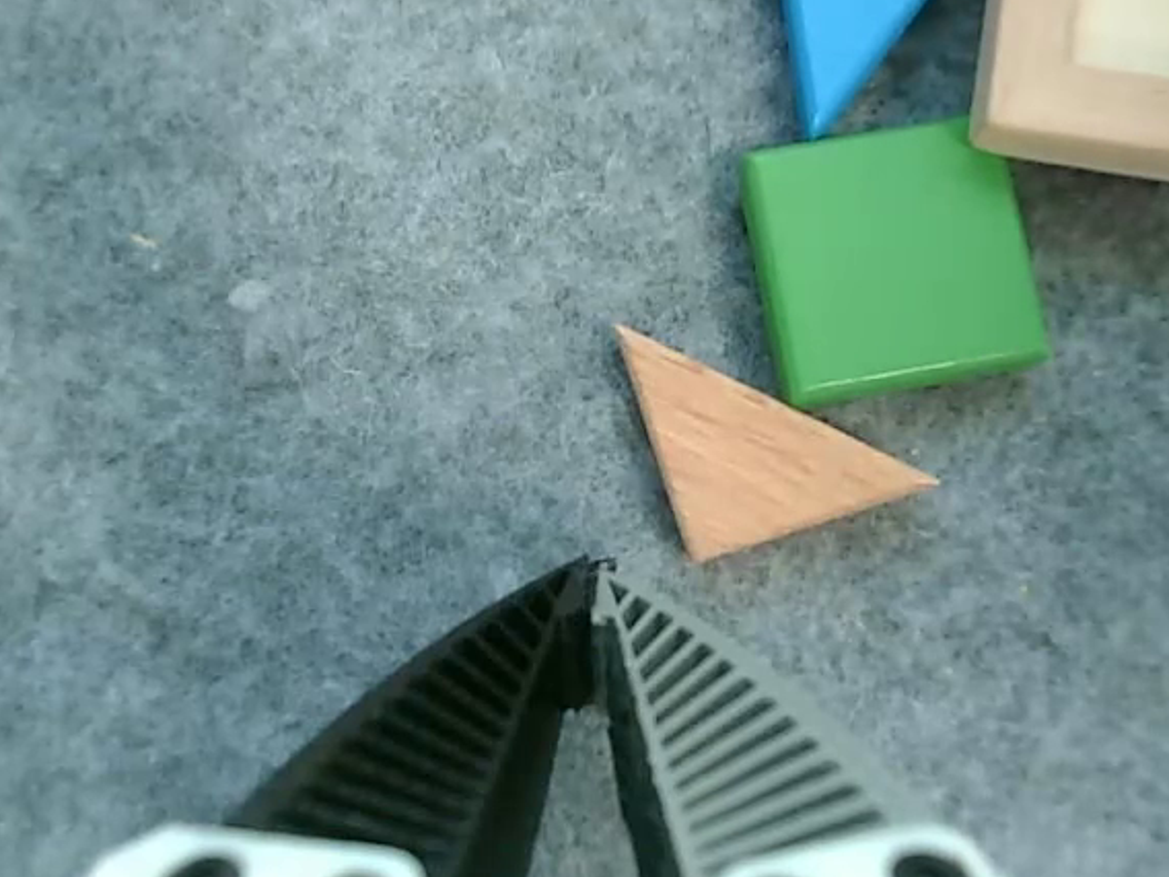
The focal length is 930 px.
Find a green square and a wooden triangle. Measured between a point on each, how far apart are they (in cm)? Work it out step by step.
Green square: at (892, 250), depth ≈ 12.6 cm
Wooden triangle: at (754, 470), depth ≈ 12.6 cm
Offset in the image plane ≈ 3.5 cm
Depth offset = 12.6 - 12.6 = 0.0 cm
Straight-line distance = √(offset in the image plane² + depth offset²) = √(3.5² + 0.0²) = 3.5 cm
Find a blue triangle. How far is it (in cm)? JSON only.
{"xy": [851, 1], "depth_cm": 12.9}
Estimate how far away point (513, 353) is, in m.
0.14
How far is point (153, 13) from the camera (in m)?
0.14
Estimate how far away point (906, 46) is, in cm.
13.7
